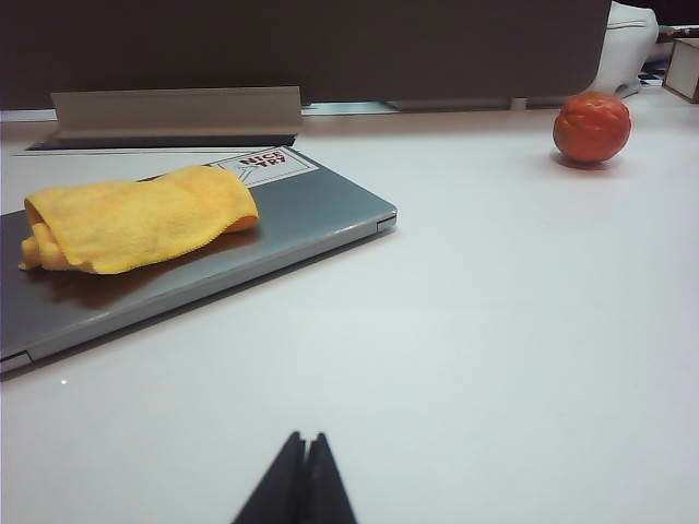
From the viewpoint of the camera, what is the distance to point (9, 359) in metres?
0.30

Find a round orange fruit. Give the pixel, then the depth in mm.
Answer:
[590,128], 517 mm

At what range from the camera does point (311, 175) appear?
1.689ft

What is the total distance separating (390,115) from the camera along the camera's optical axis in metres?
0.75

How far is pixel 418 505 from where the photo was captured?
23.0 cm

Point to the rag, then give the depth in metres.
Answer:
[137,218], 0.370 metres

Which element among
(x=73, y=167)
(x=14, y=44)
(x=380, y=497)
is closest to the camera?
(x=380, y=497)

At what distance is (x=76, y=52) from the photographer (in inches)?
28.07

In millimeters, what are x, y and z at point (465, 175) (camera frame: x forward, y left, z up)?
(547, -121, 94)

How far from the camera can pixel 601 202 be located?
478 mm

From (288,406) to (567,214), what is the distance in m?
0.32

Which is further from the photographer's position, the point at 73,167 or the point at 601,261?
the point at 73,167

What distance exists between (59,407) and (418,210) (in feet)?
1.08

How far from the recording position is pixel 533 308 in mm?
347

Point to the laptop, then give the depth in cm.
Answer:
(296, 213), 44.2 cm

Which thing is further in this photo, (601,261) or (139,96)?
(139,96)

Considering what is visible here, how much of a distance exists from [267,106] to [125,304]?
45.5 cm

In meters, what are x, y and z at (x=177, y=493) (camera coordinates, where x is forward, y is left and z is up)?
(0.240, 0.086, -0.112)

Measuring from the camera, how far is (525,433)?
0.26 m

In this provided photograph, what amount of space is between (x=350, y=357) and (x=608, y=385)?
151 millimetres
